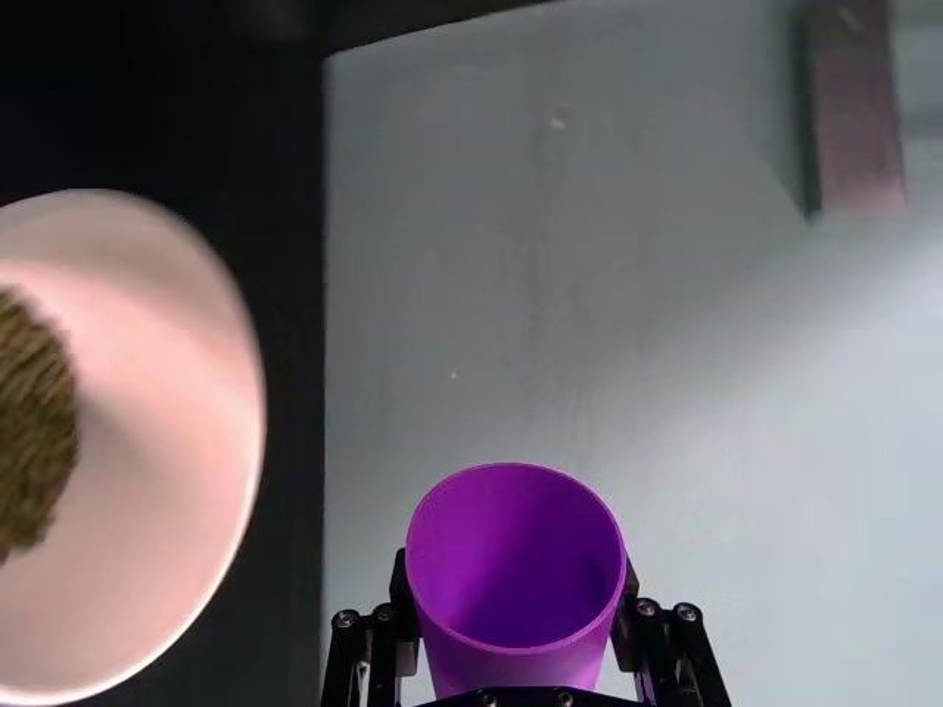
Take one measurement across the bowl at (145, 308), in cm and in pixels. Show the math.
Physical size ≈ 13.4 cm
Edges: (132, 198), (132, 673)
Size in the image = 673 − 198 = 475 px
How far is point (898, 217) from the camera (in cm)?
66.2
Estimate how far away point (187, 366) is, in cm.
21.4
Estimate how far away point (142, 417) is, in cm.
21.8
